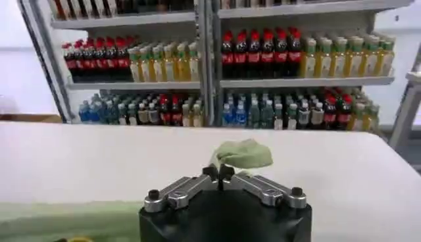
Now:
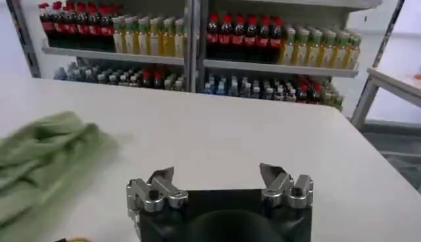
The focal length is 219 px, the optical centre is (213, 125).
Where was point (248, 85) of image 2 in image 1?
[270, 102]
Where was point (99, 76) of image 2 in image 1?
[119, 105]
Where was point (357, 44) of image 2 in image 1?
[390, 47]
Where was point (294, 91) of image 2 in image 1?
[321, 104]
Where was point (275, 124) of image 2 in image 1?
[303, 163]
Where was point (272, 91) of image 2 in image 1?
[295, 106]
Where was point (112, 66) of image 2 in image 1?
[131, 95]
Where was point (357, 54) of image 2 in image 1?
[391, 59]
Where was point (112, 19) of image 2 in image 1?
[128, 50]
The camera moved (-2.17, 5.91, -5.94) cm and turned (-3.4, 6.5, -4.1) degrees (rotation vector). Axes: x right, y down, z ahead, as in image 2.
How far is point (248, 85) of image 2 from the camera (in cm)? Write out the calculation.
Same point in image 1: (270, 102)
Lens distortion: small
Without the rotation = (270, 102) rotated by (3.4, -6.5, 4.1) degrees = (246, 93)
Disparity in y = 93 - 85 = 8 px, too small to triangulate
Depth ≈ 133.2 cm
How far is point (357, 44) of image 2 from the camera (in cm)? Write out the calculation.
Same point in image 1: (390, 47)
Lens distortion: small
Without the rotation = (390, 47) rotated by (3.4, -6.5, 4.1) degrees = (360, 50)
Disparity in y = 50 - 44 = 6 px, too small to triangulate
Depth ≈ 117.9 cm
